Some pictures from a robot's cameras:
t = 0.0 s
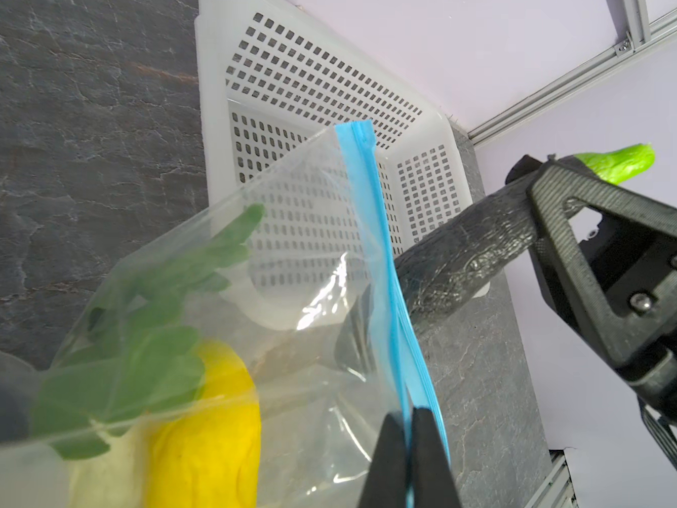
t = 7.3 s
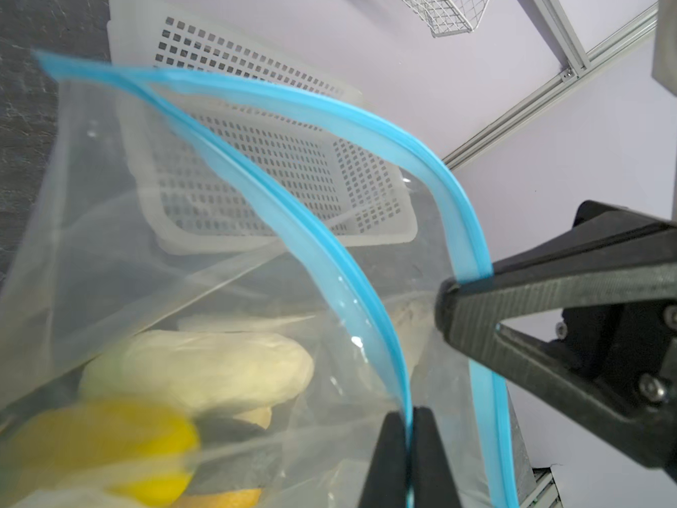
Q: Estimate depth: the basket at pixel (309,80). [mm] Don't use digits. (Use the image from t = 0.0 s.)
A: three hundred sixty-seven millimetres
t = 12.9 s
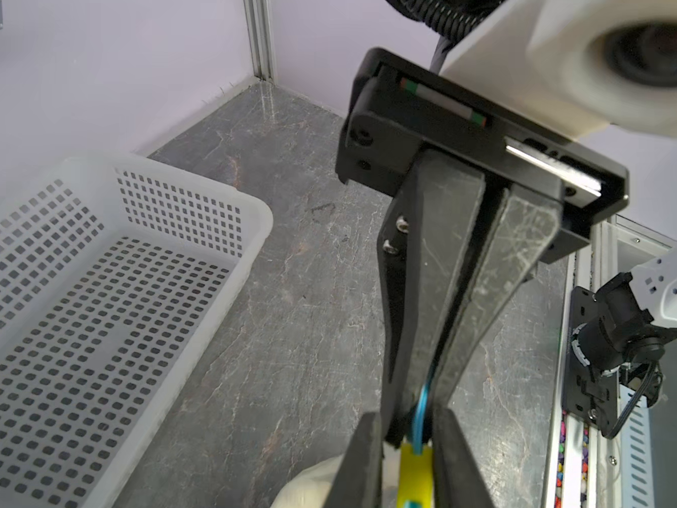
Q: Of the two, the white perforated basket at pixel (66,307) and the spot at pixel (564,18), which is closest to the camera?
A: the spot at pixel (564,18)
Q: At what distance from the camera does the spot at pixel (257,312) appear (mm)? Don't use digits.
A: four hundred seventy-four millimetres
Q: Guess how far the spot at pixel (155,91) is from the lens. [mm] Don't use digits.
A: six hundred thirty millimetres
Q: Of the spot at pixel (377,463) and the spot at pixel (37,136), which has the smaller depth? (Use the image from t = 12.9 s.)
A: the spot at pixel (377,463)
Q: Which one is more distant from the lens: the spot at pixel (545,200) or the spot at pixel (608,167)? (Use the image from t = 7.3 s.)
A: the spot at pixel (545,200)
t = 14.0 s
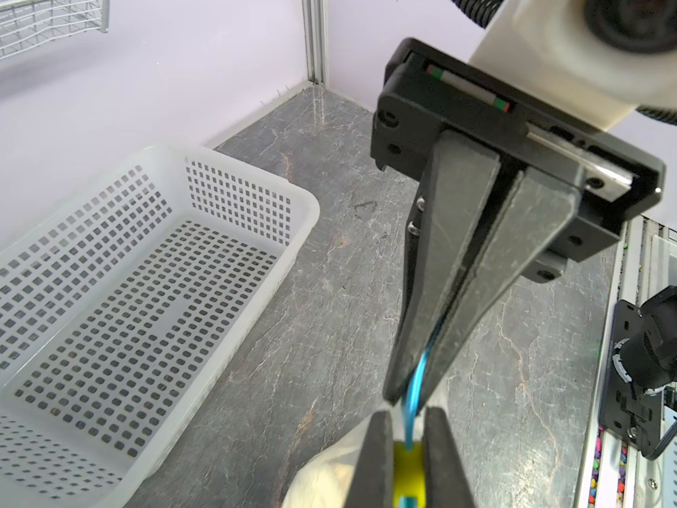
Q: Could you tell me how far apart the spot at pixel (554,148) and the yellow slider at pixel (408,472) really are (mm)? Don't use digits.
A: ninety-six millimetres
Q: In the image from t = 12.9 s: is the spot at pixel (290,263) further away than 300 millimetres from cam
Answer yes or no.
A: yes
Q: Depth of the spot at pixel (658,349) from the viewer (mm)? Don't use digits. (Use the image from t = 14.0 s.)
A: three hundred thirty-four millimetres
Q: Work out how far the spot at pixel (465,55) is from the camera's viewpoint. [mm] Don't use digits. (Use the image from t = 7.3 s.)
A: six hundred twenty-five millimetres
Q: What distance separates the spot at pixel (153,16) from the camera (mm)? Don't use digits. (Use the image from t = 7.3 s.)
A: three hundred seventy-eight millimetres
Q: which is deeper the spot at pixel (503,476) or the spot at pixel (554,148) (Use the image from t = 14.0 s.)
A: the spot at pixel (503,476)
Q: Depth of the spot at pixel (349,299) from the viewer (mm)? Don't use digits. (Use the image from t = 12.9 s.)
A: four hundred eighty-seven millimetres
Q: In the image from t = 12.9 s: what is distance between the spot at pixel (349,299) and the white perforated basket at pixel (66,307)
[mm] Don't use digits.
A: three hundred twenty-nine millimetres
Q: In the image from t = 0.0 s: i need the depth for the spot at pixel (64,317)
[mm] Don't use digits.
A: two hundred fifty-two millimetres
